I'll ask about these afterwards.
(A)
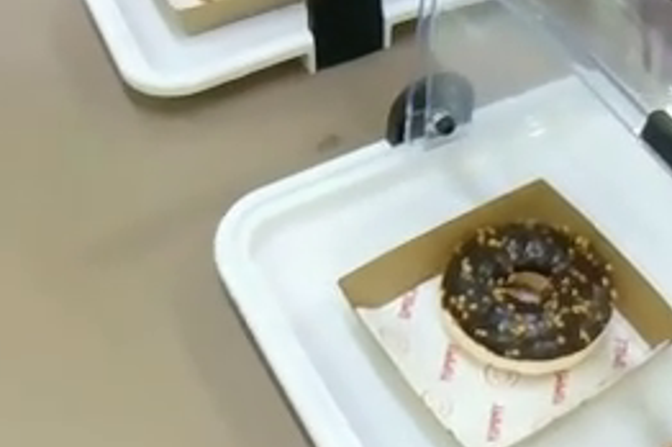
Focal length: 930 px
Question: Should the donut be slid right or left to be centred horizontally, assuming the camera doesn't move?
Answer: left

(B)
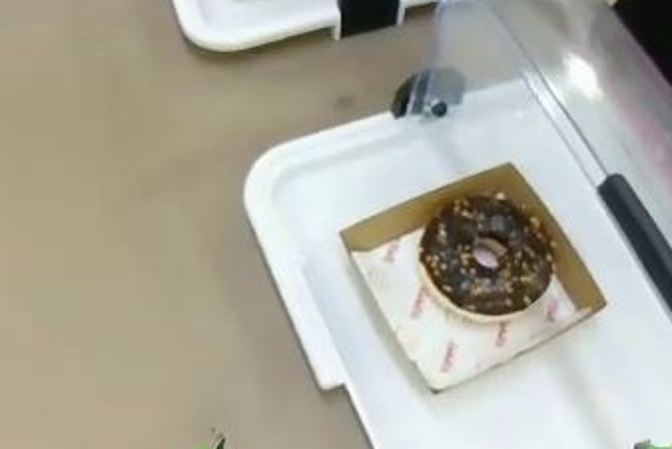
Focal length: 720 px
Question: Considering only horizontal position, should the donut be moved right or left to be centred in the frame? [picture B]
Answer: left

